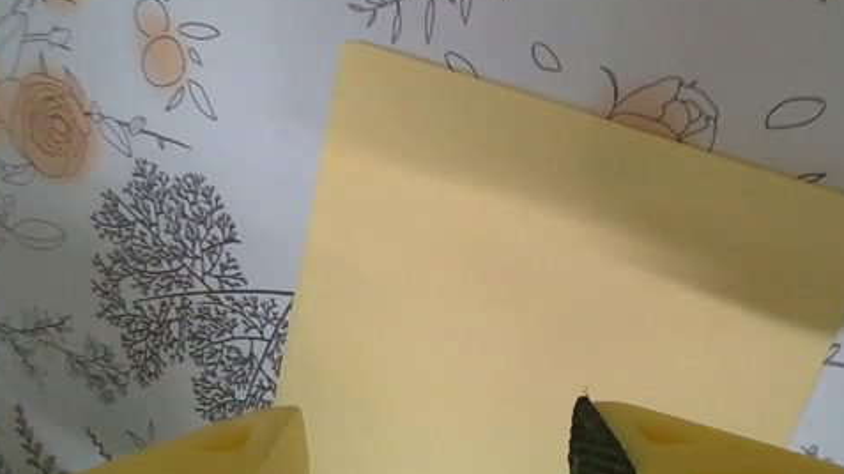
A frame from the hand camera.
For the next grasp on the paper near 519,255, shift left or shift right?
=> Confirmed: right.
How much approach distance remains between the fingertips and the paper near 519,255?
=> I'd say 3.9cm.
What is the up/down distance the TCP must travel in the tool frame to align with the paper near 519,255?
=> Approximately 0.4cm up.
